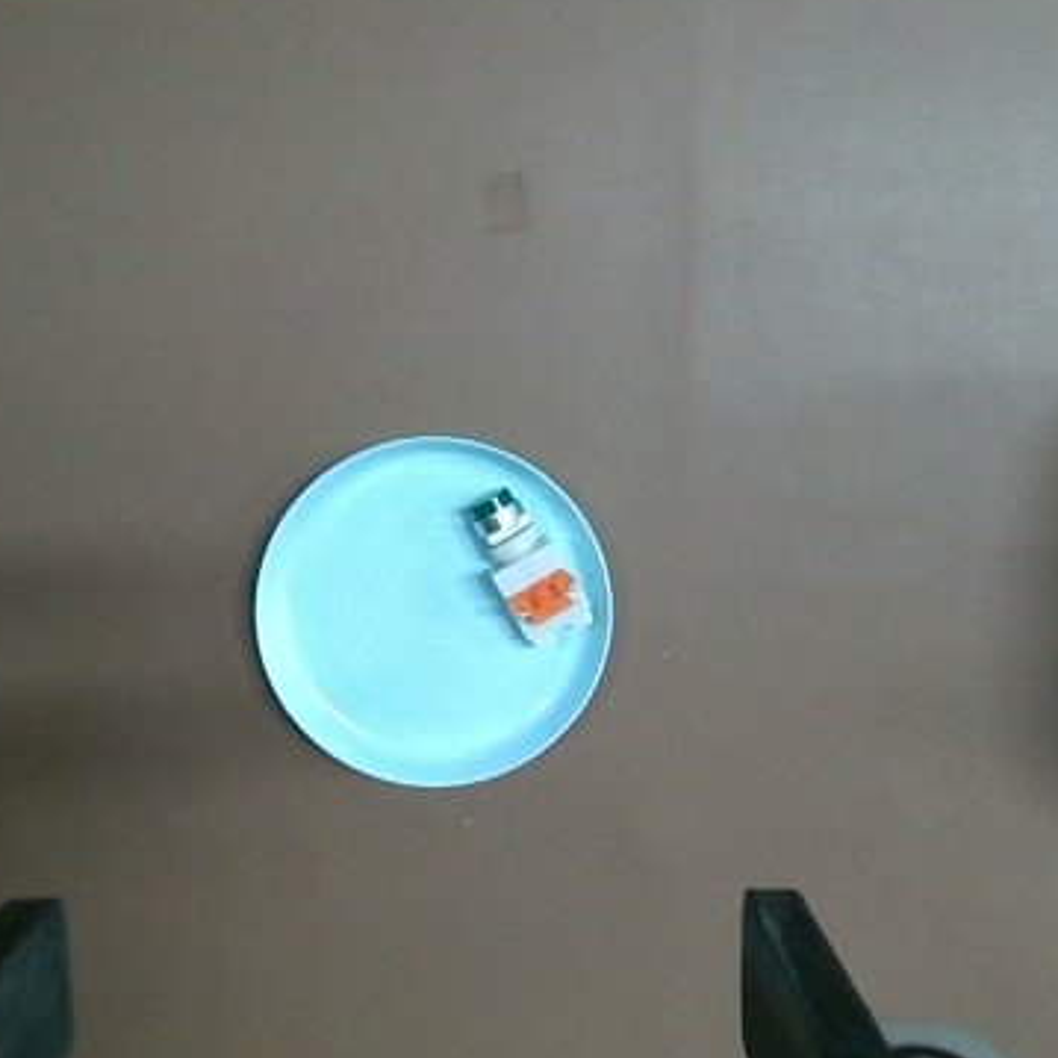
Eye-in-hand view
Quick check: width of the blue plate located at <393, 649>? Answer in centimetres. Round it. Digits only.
19
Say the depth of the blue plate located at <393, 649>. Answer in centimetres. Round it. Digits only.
60
